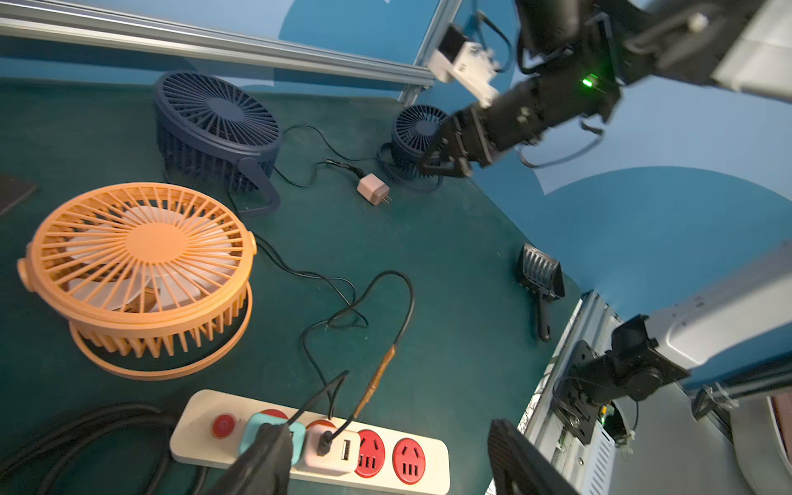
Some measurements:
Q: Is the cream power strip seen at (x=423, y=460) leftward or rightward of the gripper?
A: right
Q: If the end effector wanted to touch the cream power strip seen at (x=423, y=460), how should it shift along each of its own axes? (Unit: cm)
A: right: 3.1 cm, down: 19.5 cm, forward: 9.9 cm
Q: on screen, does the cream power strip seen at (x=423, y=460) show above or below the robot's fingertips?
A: below
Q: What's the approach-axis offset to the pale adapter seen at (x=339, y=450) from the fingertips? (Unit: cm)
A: approximately 6.9 cm
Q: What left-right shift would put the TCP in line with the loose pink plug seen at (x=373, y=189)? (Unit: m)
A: left: 0.029 m
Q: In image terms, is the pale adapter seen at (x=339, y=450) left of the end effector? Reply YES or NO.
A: YES
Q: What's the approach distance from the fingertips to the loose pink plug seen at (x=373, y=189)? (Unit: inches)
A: approximately 16.2 in
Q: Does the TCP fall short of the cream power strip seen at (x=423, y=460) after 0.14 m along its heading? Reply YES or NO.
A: NO
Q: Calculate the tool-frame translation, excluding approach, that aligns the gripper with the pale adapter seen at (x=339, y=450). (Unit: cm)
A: left: 4.0 cm, down: 13.0 cm
